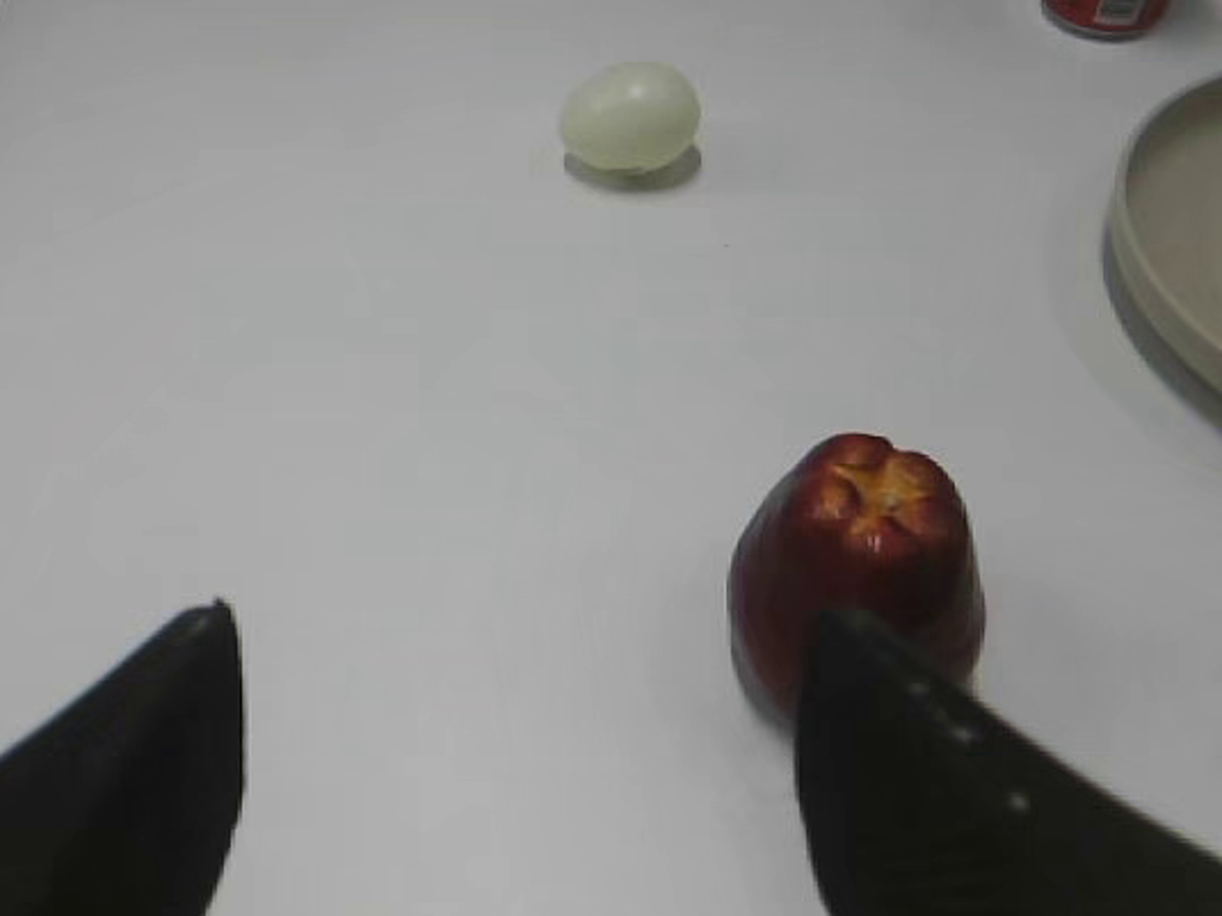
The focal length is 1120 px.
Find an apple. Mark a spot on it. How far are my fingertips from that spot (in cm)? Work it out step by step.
Where the fingertips would meet: pixel (512, 685), depth: about 12.0 cm
Apple: pixel (857, 567), depth: about 28.3 cm
Forward = object depth - fingertip depth = 28.3 - 12.0 = 16.3 cm
Right of the fingertips: about 9.0 cm
Down from the fingertips: about 1.3 cm
Straight-line distance = sqrt(forward^2 + right^2 + down^2) = sqrt(16.3^2 + 9.0^2 + 1.3^2) = 18.7 cm
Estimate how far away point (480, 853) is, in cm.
31.9
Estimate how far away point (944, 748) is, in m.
0.089
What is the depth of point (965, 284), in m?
0.439
